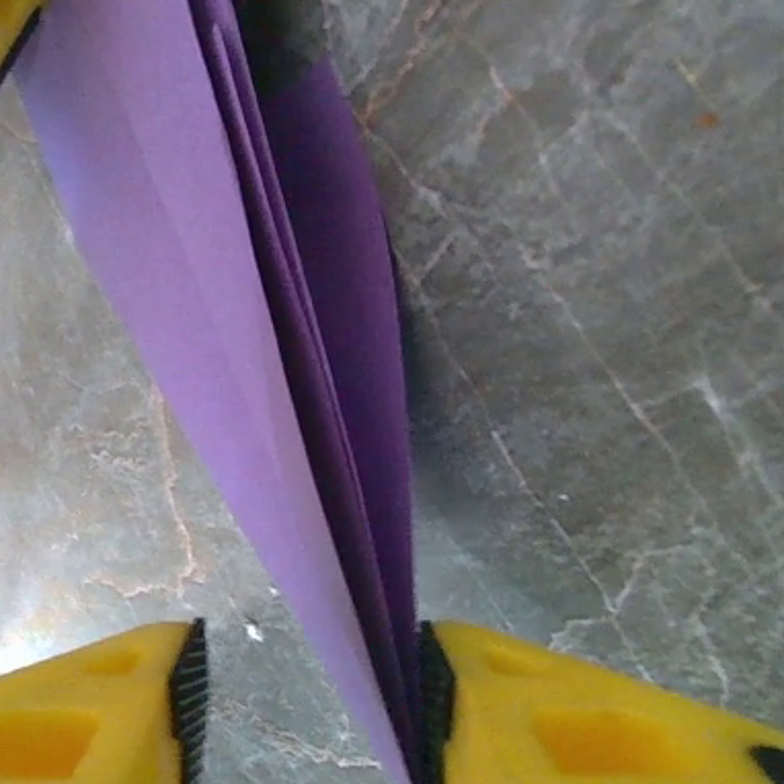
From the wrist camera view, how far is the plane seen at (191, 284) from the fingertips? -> 58 mm
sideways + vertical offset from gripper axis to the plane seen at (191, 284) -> left: 19 mm and up: 29 mm
